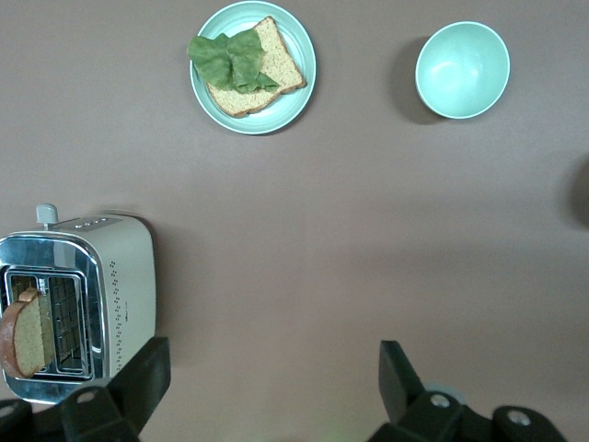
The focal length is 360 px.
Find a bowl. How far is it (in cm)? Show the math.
Location: (463, 62)
Edge pixels: (462, 21), (462, 118)
Size in the image = 118 - 21 = 97 px
True size: about 13.5 cm
Depth = focal length * true size / size in the image = 360 * 13.5 / 97 = 50.1 cm
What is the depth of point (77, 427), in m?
0.089
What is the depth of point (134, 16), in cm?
57.5
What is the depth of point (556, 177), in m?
0.589
